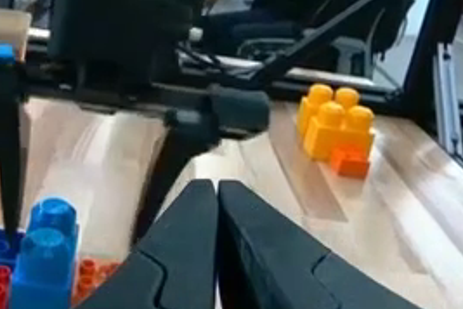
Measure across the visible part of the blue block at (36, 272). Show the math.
Real size ≈ 3.2 cm
Opposite edges: (14, 269), (72, 277)
Size in pixels = √((72 - 14)² + (277 - 269)²) = 59 px
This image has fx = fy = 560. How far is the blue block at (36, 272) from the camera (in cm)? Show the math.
Depth = focal length × real size / size in pixels = 560 × 3.2 / 59 = 30.4 cm
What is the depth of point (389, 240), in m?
0.47
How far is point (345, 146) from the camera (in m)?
0.58
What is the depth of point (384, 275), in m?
0.42
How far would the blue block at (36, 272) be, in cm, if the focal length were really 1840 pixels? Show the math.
Depth = focal length × real size / size in pixels = 1840 × 3.2 / 59 = 99.8 cm
